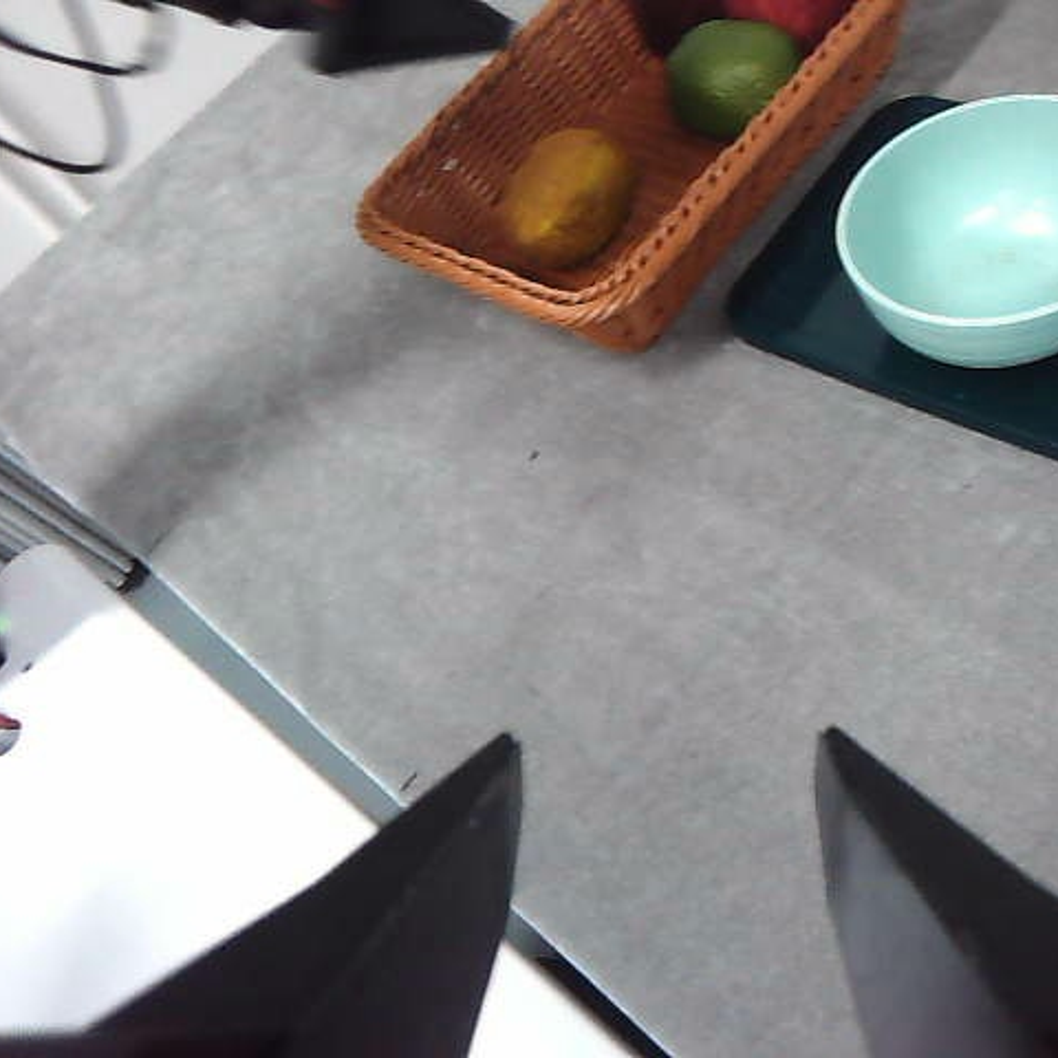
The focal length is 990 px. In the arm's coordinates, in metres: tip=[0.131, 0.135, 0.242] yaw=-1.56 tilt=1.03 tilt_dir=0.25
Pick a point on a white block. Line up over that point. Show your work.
White block: pixel (139, 838)
Going straight down, the gripper lands at: (931, 1041)
Error right in the picture: about -0.318 m
Error up in the picture: about 0.088 m
Picture right, in the arm's axes = (cos(yaw), sin(yaw)) = (cos(-1.56), sin(-1.56)) = (0.011, -1.000)
Picture up, in the arm's axes = (-sin(yaw), cos(yaw)) = (1.000, 0.011)
Move = error right * picture right + error up * picture up = -0.318 * (0.011, -1.000) + 0.088 * (1.000, 0.011) = (0.085, 0.319) m
Goal = tip + move = (0.131, 0.135) + (0.085, 0.319) = (0.216, 0.454) m
Length of the move = sqrt(0.085^2 + 0.319^2) = 0.330 m
Lined up to begin with (within 0.02 m)? 0.330 >= 0.02, so no
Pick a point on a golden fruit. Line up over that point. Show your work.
Golden fruit: pixel (563, 192)
Going straight down, the gripper lands at: (931, 1041)
Error right in the picture: about -0.114 m
Error up in the picture: about 0.362 m
Picture right, in the arm's axes = (cos(yaw), sin(yaw)) = (cos(-1.56), sin(-1.56)) = (0.011, -1.000)
Picture up, in the arm's axes = (-sin(yaw), cos(yaw)) = (1.000, 0.011)
Move = error right * picture right + error up * picture up = -0.114 * (0.011, -1.000) + 0.362 * (1.000, 0.011) = (0.361, 0.118) m
Goal = tip + move = (0.131, 0.135) + (0.361, 0.118) = (0.492, 0.253) m
Length of the move = sqrt(0.361^2 + 0.118^2) = 0.380 m
Lined up to begin with (within 0.02 m)? 0.380 >= 0.02, so no
